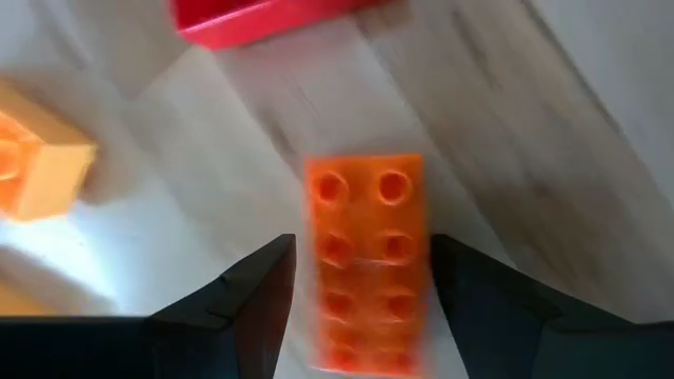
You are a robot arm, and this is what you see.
Looking at the image, is the red block at [218, 24] situated on the gripper's left or right?
Left.
Move the jaws to point at the orange two-by-four block at [365, 193]: how far each way?
Left by 0.3 centimetres and up by 2.4 centimetres.
